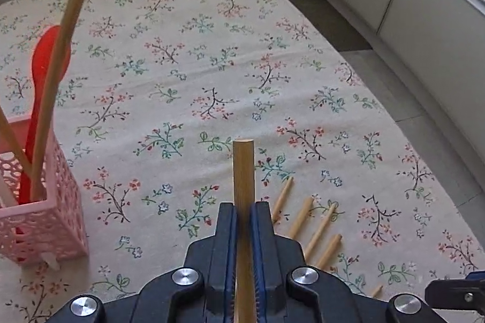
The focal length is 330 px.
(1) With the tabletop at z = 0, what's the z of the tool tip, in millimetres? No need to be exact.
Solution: about 146 mm
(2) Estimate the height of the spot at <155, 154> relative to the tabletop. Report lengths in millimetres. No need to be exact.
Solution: about 0 mm
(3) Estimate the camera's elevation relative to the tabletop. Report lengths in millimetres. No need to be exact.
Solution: about 267 mm
